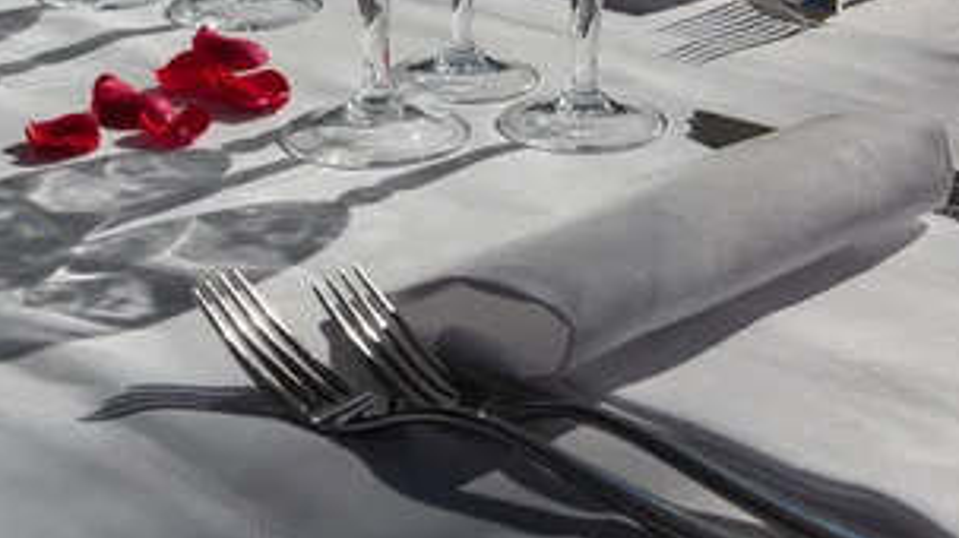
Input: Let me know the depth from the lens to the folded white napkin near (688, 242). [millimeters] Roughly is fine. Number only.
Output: 895
